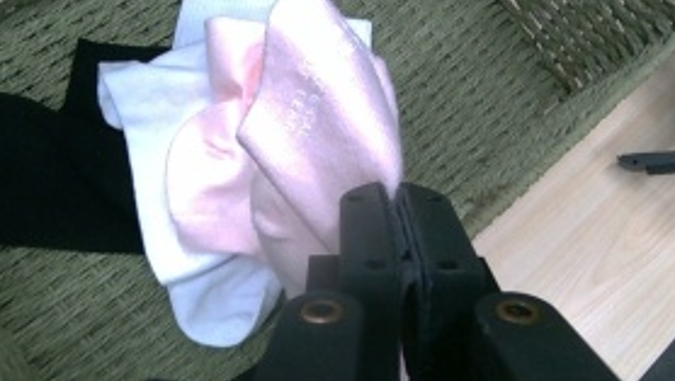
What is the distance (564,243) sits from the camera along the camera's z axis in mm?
363

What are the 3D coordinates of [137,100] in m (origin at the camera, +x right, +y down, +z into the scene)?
(-0.107, -0.048, 0.282)

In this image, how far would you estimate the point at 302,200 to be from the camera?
0.143 m

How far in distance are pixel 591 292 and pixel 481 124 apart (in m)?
0.139

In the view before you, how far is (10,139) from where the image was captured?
276mm

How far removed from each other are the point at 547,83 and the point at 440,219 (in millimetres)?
313

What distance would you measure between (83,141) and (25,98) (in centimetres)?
3.7

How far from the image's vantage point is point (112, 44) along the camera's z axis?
304 mm

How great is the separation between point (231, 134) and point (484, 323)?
0.667ft

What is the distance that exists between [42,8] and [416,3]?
0.232m

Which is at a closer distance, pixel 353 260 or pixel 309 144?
pixel 353 260

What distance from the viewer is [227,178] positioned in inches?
10.05

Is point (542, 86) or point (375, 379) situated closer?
point (375, 379)

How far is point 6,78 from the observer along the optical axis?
29.6 cm

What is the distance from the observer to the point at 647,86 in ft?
1.301

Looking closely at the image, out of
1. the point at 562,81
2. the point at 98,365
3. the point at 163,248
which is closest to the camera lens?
the point at 163,248

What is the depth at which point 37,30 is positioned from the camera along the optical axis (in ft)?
0.994

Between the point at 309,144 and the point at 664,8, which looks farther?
the point at 664,8

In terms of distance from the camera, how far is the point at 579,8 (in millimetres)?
323

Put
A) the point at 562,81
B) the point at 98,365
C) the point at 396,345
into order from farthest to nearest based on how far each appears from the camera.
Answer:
the point at 562,81 → the point at 98,365 → the point at 396,345

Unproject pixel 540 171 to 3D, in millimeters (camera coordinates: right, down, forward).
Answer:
(88, -8, 229)

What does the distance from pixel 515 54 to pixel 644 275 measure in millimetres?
182

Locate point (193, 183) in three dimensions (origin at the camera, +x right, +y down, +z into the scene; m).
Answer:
(-0.069, -0.003, 0.254)
